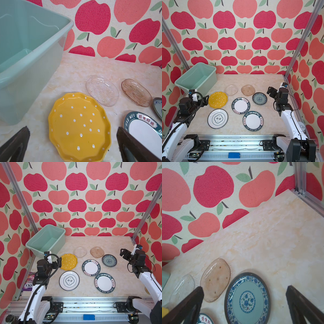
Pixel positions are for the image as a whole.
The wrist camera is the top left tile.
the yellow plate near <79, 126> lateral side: Right
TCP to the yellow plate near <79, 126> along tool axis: 0.13 meters
